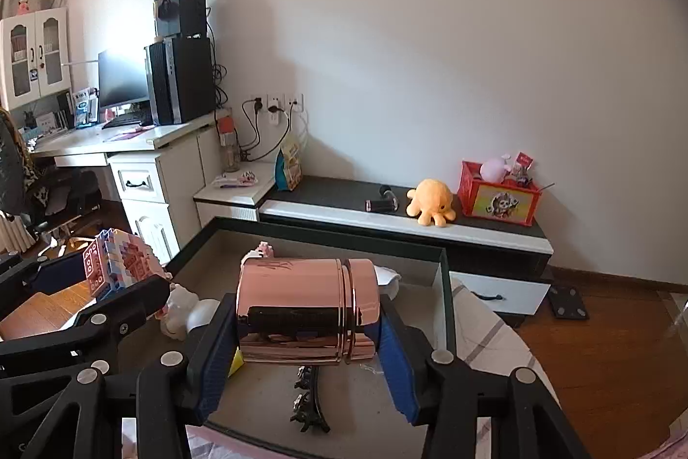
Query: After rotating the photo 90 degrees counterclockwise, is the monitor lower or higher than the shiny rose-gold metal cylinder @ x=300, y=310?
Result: lower
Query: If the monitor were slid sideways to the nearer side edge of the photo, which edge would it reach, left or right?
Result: left
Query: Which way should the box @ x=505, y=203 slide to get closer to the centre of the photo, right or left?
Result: left
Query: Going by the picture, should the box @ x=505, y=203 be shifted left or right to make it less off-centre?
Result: left
